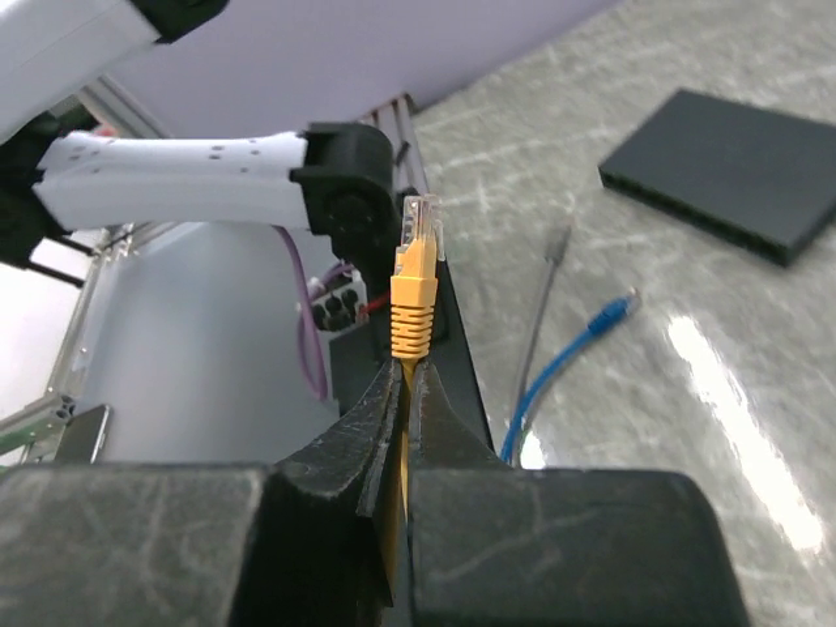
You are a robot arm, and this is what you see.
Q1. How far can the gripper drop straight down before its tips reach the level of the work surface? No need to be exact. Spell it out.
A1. Twenty-two centimetres

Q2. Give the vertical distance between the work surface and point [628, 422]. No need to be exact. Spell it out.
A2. Zero centimetres

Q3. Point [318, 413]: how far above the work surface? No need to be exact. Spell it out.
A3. Zero centimetres

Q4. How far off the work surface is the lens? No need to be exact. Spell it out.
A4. Thirty-three centimetres

